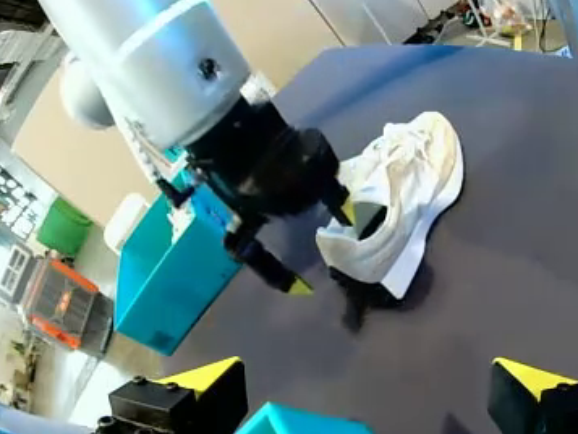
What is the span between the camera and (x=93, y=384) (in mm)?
3216

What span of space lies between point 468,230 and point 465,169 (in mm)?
107

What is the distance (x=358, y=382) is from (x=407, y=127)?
13.12 inches

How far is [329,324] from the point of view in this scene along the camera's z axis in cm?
43.7

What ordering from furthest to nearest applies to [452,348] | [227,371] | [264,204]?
1. [452,348]
2. [264,204]
3. [227,371]

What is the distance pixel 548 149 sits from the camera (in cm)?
34.6

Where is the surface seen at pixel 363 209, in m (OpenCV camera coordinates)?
(0.093, -0.009, 0.424)

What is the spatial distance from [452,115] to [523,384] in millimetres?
539

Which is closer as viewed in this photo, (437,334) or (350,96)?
(437,334)

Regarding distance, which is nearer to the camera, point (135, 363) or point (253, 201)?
point (253, 201)

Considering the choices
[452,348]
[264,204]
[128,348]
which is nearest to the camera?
[264,204]

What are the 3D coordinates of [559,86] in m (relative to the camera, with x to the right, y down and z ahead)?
(0.406, -0.218, 0.384)

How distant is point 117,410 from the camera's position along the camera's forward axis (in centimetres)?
7.3

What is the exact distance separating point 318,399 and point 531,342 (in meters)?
0.26

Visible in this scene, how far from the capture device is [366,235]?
0.41m

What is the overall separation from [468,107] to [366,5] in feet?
7.18

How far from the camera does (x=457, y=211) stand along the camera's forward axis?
399 millimetres

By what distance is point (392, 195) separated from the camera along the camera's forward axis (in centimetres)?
36.1

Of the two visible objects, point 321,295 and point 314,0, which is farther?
point 314,0

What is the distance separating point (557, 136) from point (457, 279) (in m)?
0.25

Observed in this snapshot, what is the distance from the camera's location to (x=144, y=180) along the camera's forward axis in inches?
103.51

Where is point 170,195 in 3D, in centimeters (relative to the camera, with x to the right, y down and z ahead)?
(-9.0, -1.7, 24.8)

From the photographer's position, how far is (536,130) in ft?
1.23
